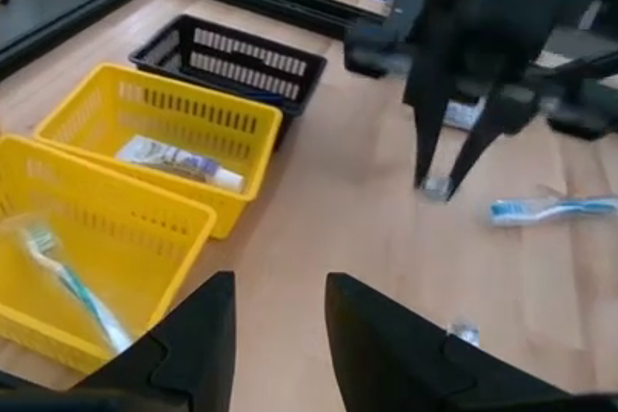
State the distance between the gripper fingertips and the small tube at column 146, row 152. I need it in millimetres. The gap is 304 millimeters.
if the hand moves 400 millimeters straight ahead, does it still fall short of the yellow slotted plastic bin at column 132, row 231 No.
Relative to my fingertips, how far to the side is the yellow slotted plastic bin at column 132, row 231? I need it in millimetres. For the yellow slotted plastic bin at column 132, row 231: 81 millimeters left.
What distance lies between the toothbrush at column 37, row 235 and the tips of the gripper? I need it in millimetres. 247 millimeters away.
